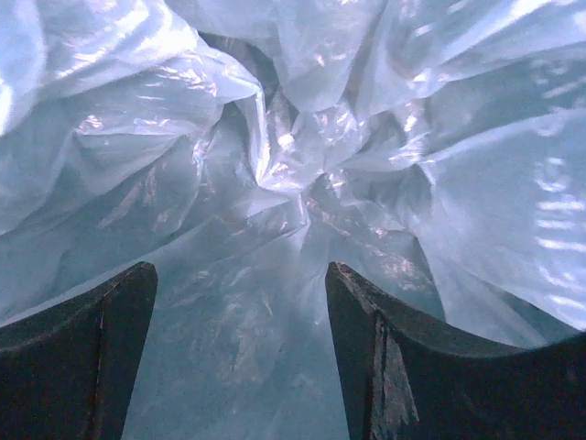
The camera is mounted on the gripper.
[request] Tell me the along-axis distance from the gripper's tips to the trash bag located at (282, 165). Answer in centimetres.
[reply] 5.1
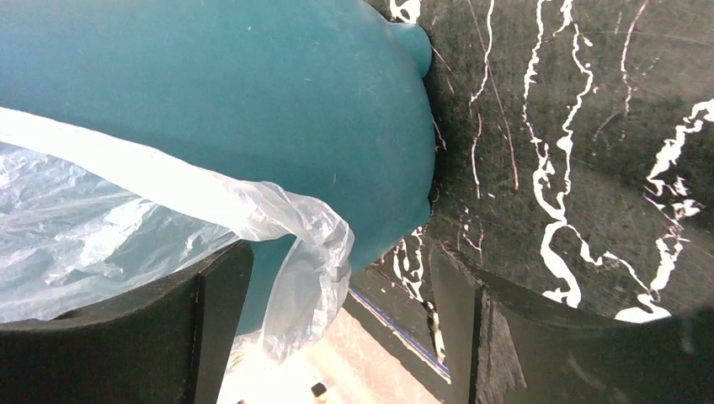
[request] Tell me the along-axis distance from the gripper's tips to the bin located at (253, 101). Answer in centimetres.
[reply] 4.9
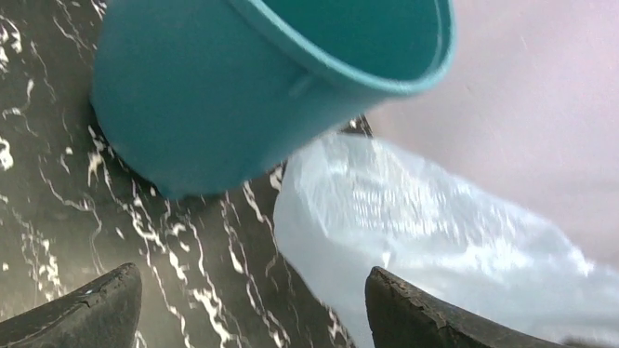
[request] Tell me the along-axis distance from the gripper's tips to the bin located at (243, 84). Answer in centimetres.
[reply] 13.9
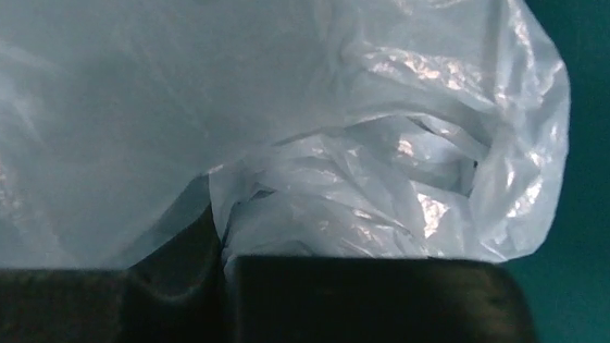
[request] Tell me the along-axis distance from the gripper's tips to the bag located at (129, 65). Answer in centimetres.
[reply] 6.2
